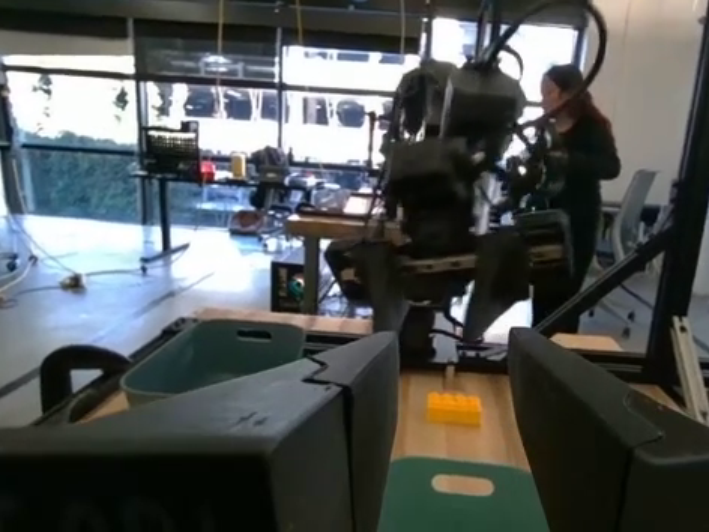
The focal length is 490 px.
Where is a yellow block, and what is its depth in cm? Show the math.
Location: (454, 409)
Endpoints: (426, 406), (480, 411)
Size in pixels = √((480 - 426)² + (411 - 406)²) = 54 px
True size ≈ 6.5 cm
Distance from the camera = focal length · true size / size in pixels = 490 · 6.5 / 54 = 59.0 cm
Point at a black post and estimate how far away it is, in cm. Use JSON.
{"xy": [705, 155], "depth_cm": 63.6}
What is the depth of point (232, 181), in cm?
378.7
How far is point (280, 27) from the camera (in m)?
4.017
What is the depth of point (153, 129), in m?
3.697
